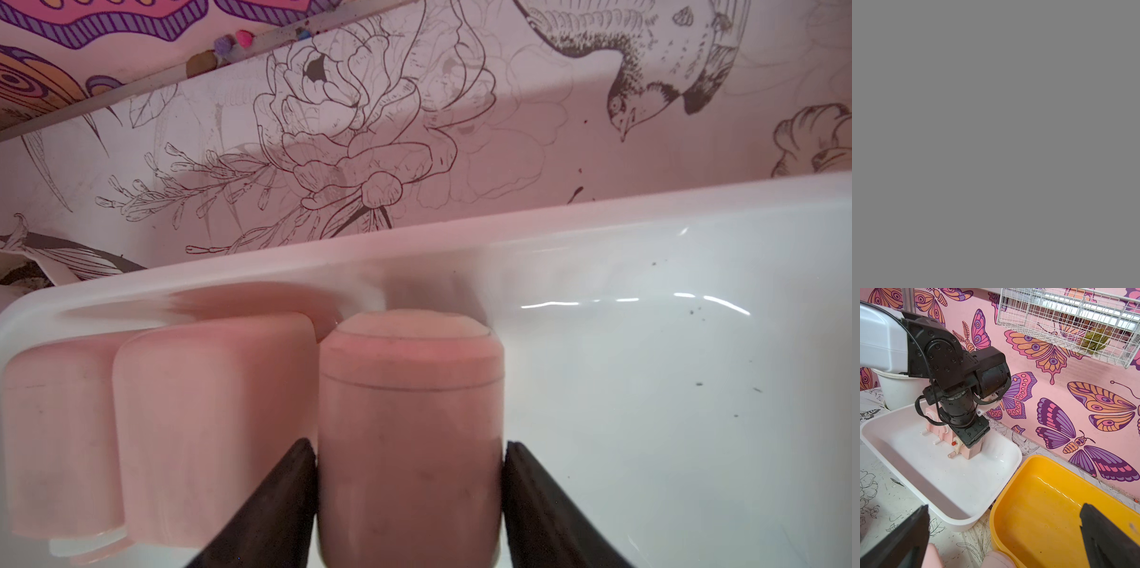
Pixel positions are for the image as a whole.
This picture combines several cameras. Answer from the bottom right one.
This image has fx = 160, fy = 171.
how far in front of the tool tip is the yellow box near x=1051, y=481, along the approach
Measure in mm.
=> about 266 millimetres
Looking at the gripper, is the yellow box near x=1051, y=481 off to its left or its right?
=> right
